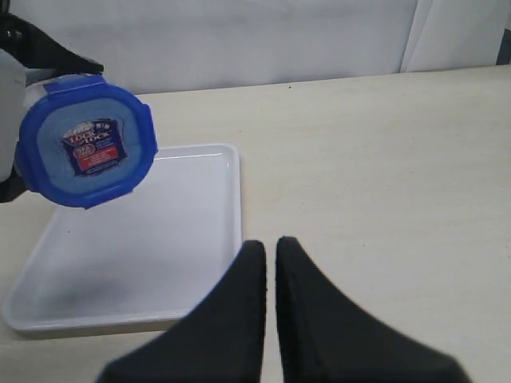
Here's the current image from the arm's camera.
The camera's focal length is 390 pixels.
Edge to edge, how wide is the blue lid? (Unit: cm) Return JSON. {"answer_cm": 8.3}
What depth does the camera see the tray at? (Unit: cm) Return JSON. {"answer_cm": 37.3}
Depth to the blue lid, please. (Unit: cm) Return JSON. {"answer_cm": 25.0}
